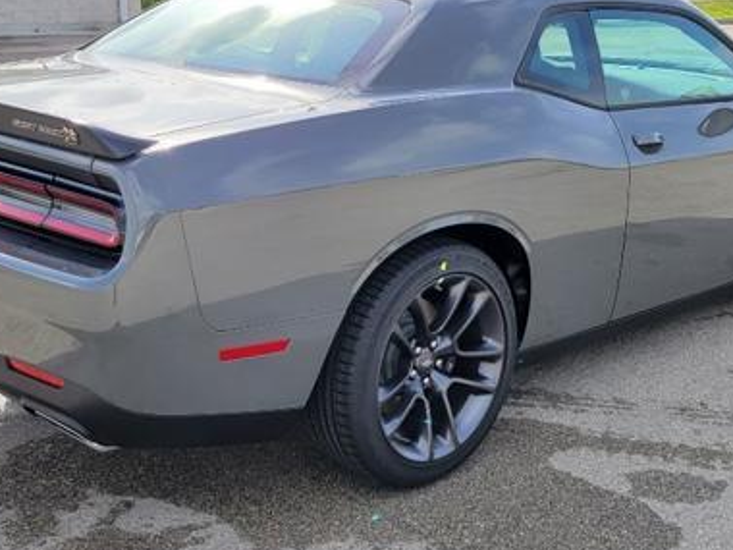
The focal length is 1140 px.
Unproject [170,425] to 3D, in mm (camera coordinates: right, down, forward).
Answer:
(-484, 372, 2819)

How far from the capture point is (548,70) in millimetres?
3699

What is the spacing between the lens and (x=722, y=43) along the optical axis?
14.7 feet

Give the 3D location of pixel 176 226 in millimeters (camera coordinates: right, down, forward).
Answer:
(-436, -111, 2611)

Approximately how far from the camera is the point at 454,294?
11.0 ft

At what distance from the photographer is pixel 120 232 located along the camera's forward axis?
8.67 feet

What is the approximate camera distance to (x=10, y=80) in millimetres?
3394

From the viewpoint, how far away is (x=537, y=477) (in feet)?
11.5

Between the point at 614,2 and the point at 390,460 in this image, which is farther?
the point at 614,2

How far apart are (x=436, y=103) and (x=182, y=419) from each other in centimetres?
118

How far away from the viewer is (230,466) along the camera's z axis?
3.52 meters

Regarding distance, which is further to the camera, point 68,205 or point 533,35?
point 533,35

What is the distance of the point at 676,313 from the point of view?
4.38 metres

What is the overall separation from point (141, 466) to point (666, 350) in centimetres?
223

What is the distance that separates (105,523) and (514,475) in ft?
4.04

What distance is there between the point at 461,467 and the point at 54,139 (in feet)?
5.26

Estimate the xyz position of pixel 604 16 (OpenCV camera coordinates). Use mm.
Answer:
(842, -913, 4011)

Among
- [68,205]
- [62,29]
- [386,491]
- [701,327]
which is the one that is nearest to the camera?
[68,205]

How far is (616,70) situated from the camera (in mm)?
3956

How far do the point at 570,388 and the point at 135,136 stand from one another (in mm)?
2122

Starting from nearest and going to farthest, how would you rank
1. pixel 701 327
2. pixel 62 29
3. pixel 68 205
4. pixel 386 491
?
pixel 68 205 → pixel 386 491 → pixel 701 327 → pixel 62 29

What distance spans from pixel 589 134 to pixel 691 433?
3.52 feet
